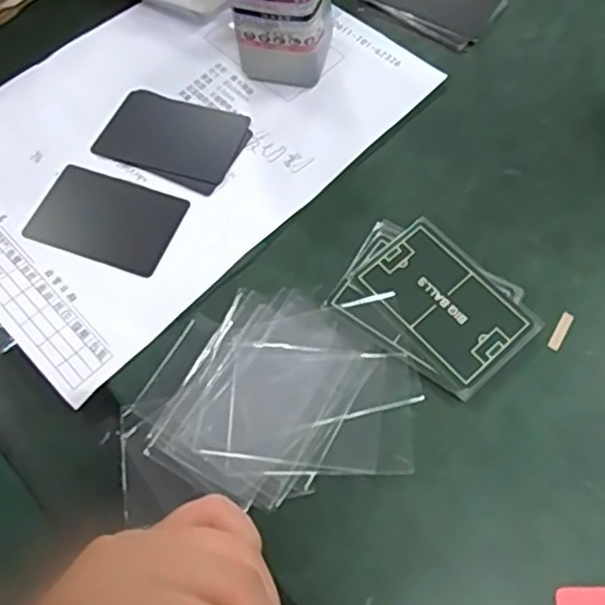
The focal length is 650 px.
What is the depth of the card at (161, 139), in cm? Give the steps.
Edge pixels: (113, 114), (236, 157)
Actual span ≈ 8.3 cm
Span in the image = √((236 - 113)² + (157 - 114)²) = 130 px
Distance from the camera = focal length × actual span / span in the image = 650 × 8.3 / 130 = 41.5 cm
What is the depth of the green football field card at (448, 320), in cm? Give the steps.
Edge pixels: (387, 245), (503, 366)
Actual span ≈ 8.8 cm
Span in the image = √((503 - 387)² + (366 - 245)²) = 168 px
Distance from the camera = focal length × actual span / span in the image = 650 × 8.8 / 168 = 34.0 cm
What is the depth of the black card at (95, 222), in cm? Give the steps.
Edge pixels: (44, 198), (170, 241)
Actual span ≈ 7.8 cm
Span in the image = √((170 - 44)² + (241 - 198)²) = 133 px
Distance from the camera = focal length × actual span / span in the image = 650 × 7.8 / 133 = 38.1 cm
